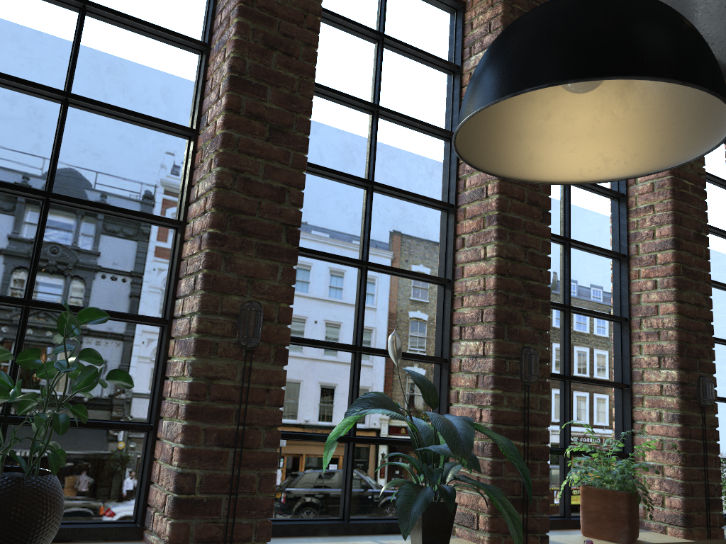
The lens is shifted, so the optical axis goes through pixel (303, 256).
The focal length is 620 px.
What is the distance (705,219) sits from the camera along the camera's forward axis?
3.30 meters

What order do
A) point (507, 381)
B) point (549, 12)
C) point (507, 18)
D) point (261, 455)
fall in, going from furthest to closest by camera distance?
1. point (507, 18)
2. point (507, 381)
3. point (261, 455)
4. point (549, 12)

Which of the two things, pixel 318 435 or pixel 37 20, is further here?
pixel 318 435

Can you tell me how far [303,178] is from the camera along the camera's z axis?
6.95 ft

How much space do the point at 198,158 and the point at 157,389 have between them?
79 centimetres

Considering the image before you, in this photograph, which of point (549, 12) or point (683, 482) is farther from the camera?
point (683, 482)

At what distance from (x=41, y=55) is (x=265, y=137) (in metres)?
0.77

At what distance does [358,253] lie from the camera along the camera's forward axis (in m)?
2.54

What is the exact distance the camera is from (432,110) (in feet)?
9.36

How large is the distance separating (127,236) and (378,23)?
1500mm

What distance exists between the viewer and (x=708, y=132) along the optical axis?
1.29 m

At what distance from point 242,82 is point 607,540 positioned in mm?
2378

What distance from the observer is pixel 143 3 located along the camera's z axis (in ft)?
7.34

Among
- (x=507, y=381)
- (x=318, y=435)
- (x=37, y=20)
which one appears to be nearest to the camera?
(x=37, y=20)

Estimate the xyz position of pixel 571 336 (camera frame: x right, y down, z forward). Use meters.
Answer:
(1.33, 0.40, 3.09)

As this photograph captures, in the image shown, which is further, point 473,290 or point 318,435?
point 473,290

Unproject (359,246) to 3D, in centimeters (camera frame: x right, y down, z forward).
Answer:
(23, -4, 254)

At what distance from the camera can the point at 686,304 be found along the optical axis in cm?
313

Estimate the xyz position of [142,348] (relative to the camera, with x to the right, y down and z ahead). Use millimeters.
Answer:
(-529, 304, 2057)

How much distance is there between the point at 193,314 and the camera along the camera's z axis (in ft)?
6.35

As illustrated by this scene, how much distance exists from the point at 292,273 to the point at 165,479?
0.73m

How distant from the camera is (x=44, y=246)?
6.41 feet

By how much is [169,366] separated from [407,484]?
35.3 inches
